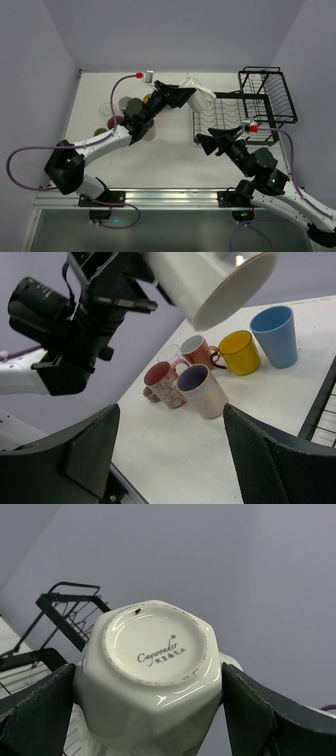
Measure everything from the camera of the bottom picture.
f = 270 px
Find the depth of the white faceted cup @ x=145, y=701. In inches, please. The depth is 4.0 in.
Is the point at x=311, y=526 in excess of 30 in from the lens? no
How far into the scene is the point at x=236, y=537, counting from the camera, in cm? That's 63.7 cm.
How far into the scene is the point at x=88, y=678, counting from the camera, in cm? Roughly 11.0 cm from the viewpoint.
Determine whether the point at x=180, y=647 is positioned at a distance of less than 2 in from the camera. no
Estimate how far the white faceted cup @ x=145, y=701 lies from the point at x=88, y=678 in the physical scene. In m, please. My estimate is 0.026 m.
